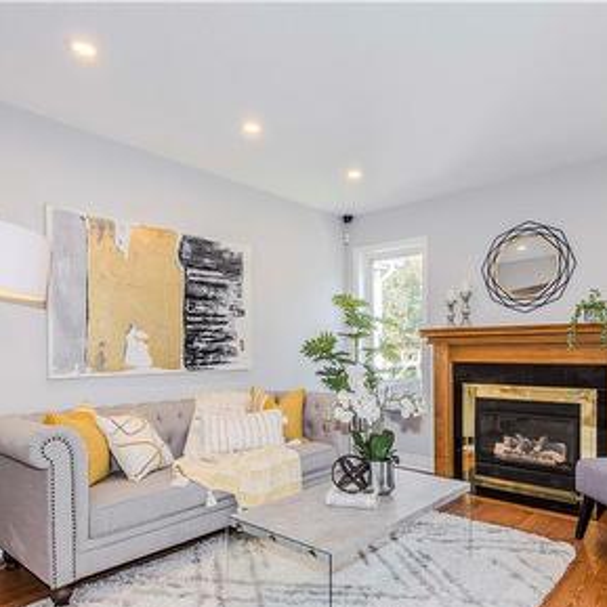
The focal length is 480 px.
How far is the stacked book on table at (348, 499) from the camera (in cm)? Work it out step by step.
Endpoints: (325, 494), (377, 504)
Real size ≈ 24.4 cm
Size in the image = √((377 − 325)² + (504 − 494)²) = 53 px
Depth = focal length × real size ÷ size in the image = 480 × 24.4 ÷ 53 = 221.0 cm
